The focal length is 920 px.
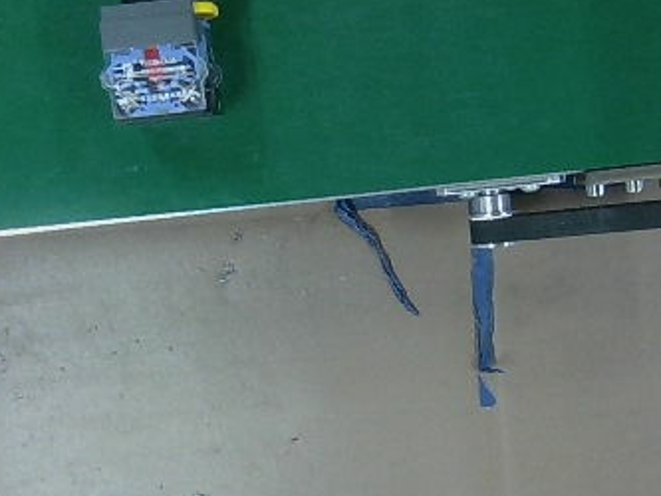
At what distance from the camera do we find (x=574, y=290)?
42.1 cm

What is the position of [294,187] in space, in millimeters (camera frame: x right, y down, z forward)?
(-13, -23, 357)

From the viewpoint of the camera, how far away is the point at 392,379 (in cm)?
43.0

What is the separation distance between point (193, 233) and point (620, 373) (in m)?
0.209

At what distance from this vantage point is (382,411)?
432mm

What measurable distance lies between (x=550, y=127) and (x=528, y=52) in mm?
29

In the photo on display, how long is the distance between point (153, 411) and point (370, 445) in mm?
104

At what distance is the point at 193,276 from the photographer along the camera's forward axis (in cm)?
43.2

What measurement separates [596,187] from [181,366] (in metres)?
0.207

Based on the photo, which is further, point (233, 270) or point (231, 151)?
point (233, 270)

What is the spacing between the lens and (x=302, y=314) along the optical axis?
430 millimetres

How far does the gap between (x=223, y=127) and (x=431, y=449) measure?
18.2 cm

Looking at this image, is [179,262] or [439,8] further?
[179,262]

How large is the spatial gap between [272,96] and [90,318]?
0.496 ft

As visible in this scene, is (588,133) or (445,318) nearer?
(588,133)

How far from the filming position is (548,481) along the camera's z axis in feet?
1.407

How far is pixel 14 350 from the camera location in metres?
0.440

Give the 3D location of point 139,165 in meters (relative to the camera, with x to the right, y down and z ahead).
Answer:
(-0.072, -0.031, 0.361)

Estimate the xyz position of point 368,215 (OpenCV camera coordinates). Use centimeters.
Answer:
(1.7, -1.5, 42.5)

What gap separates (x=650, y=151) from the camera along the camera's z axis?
344 mm

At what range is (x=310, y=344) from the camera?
0.431 m
